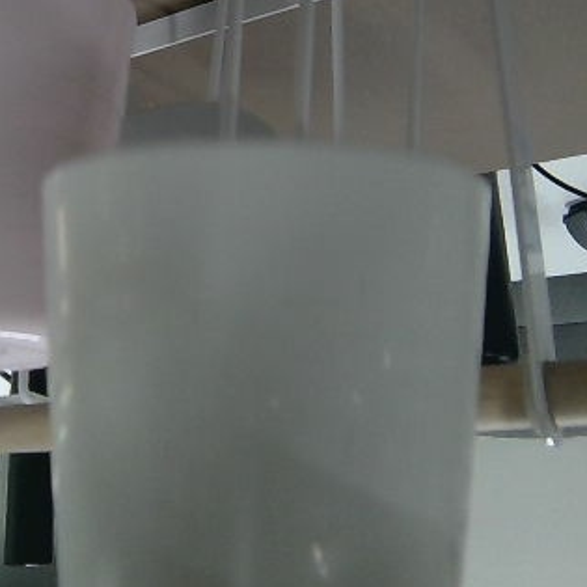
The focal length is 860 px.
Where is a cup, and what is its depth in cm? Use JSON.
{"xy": [263, 304], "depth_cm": 11.0}
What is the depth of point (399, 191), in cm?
11.4
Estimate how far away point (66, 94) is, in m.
0.181
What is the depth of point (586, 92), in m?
0.419
